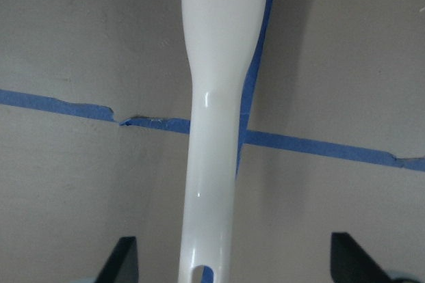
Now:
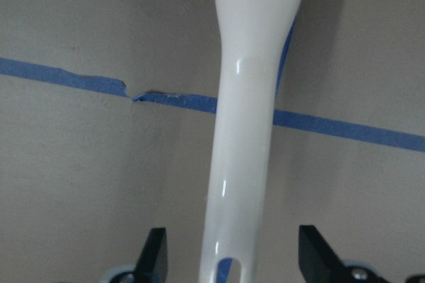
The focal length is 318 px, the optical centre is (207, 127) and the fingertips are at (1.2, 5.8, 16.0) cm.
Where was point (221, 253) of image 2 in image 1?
[195, 261]
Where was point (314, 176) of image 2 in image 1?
[287, 189]
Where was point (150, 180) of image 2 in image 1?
[138, 197]
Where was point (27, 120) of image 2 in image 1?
[23, 145]
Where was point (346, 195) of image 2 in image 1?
[317, 206]
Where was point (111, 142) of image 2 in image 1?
[101, 163]
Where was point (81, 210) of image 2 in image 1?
[74, 226]
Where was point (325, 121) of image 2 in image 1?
[293, 139]
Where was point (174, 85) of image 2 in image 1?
[156, 111]
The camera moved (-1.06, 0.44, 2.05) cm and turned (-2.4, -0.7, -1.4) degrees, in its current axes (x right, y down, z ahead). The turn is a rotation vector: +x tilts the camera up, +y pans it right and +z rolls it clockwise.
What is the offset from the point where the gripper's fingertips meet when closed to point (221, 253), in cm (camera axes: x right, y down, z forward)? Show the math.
Match in image 1: (195, 261)
Lens distortion: small
Without the rotation = (195, 261) rotated by (2.4, 0.7, 1.4) degrees = (196, 245)
Parallax in x = 196 − 221 = -25 px
Pixels from centre = 196 − 207 = -11 px
Depth = (focal length × move right − pixels from centre × move ahead) / parallax = (318 × (-1.06) − (-11) × 2.05) / (-25) = (-337.08 − (-22.55)) / (-25) = -314.53 / (-25) = 12.6 cm
Right of the camera = (x − centre x) × depth / focal length = (221 − 207) × 12.6 / 318 = 0.6 cm
Down from the camera = (y − centre y) × depth / focal length = (253 − 127) × 12.6 / 318 = 5.0 cm
Offset = (right, down, depth) − fingertips = (0.6, 5.0, 12.6) − (1.2, 5.8, 16.0) = (-0.6, -0.8, -3.4) cm
Between the fingers? maybe
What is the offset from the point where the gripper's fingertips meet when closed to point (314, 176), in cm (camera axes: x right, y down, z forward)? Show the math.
Match in image 1: (287, 189)
Lens distortion: small
Without the rotation = (287, 189) rotated by (2.4, 0.7, 1.4) degrees = (289, 177)
Parallax in x = 289 − 314 = -25 px
Pixels from centre = 289 − 207 = 82 px
Depth = (focal length × move right − pixels from centre × move ahead) / parallax = (318 × (-1.06) − 82 × 2.05) / (-25) = (-337.08 − 168.1) / (-25) = -505.18 / (-25) = 20.2 cm
Right of the camera = (x − centre x) × depth / focal length = (314 − 207) × 20.2 / 318 = 6.8 cm
Down from the camera = (y − centre y) × depth / focal length = (176 − 127) × 20.2 / 318 = 3.1 cm
Offset = (right, down, depth) − fingertips = (6.8, 3.1, 20.2) − (1.2, 5.8, 16.0) = (5.6, -2.7, 4.2) cm
Between the fingers? no
